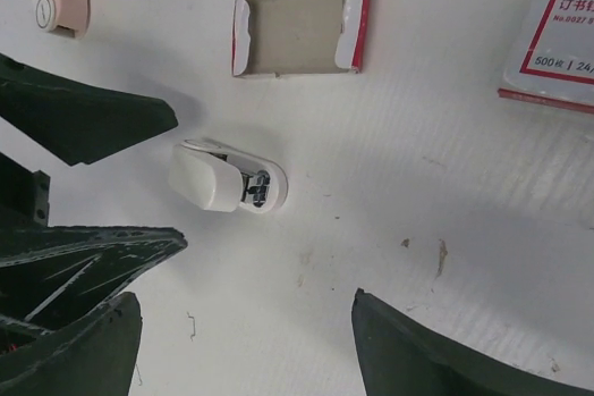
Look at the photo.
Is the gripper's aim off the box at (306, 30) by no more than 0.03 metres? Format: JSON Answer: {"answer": false}
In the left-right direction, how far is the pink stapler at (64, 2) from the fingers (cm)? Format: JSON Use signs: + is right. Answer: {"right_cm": -13.1}
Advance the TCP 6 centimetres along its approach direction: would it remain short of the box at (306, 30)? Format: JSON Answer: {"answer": true}
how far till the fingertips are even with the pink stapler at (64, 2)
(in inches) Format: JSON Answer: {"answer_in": 9.8}
